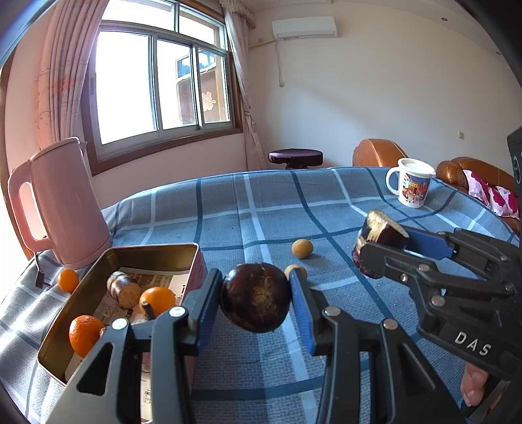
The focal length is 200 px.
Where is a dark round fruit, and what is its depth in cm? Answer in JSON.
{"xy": [256, 292], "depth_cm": 10.2}
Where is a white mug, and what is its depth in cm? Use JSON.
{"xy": [416, 174], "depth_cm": 31.6}
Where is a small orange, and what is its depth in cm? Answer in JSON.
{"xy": [160, 298], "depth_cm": 17.4}
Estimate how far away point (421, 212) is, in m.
0.34
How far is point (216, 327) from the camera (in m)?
0.17
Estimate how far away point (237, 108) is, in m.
2.07
